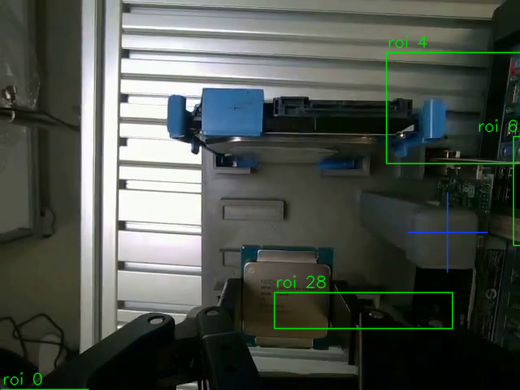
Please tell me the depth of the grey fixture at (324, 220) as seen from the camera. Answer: 291mm.
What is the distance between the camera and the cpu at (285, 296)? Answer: 139mm.
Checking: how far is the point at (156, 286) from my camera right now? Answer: 309mm.
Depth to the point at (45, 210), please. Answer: 1130mm.
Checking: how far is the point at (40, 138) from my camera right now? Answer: 1125mm.
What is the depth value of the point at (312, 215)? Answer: 291mm.
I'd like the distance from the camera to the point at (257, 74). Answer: 289mm.
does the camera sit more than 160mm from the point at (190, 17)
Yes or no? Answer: Yes.
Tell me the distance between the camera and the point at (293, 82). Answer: 288mm.
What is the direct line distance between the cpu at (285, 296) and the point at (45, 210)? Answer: 1256mm.
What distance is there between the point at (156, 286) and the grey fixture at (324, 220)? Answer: 173mm.
